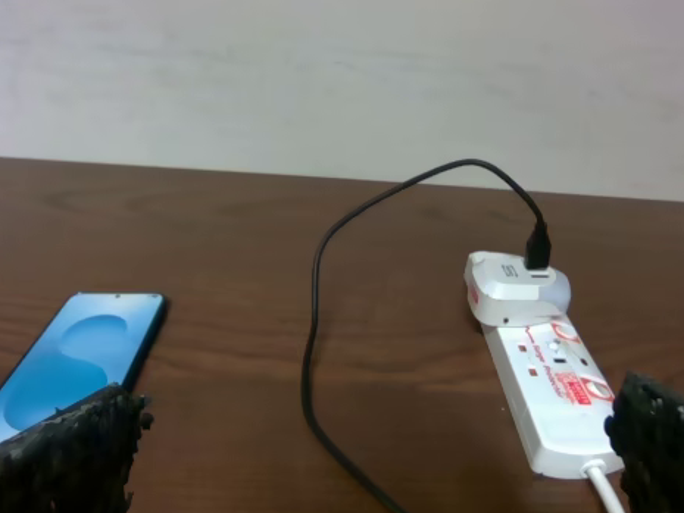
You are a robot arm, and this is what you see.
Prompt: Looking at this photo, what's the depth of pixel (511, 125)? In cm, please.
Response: 56.6cm

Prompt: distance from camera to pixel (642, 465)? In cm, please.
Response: 7.8cm

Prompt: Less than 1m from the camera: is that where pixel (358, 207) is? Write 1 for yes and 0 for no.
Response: 1

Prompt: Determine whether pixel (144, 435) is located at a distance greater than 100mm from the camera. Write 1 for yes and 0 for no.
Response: 1

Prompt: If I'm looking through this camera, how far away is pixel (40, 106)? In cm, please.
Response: 57.8cm

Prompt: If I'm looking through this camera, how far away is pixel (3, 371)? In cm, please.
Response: 32.1cm

